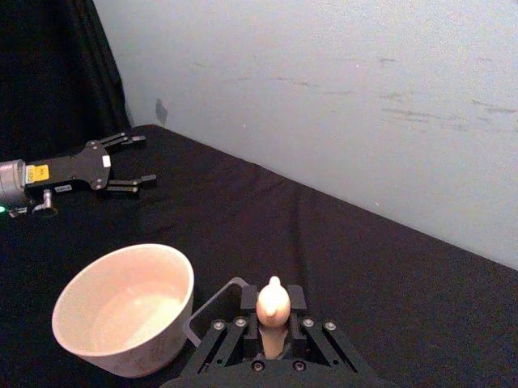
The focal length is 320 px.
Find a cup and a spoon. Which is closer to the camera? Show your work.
Cup: pixel (125, 306), depth ≈ 35.5 cm
Spoon: pixel (273, 311), depth ≈ 13.8 cm
Depths: 13.8 < 35.5
Closer to the camera: spoon
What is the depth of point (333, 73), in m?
0.43
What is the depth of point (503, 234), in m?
0.37
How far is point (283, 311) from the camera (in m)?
0.14
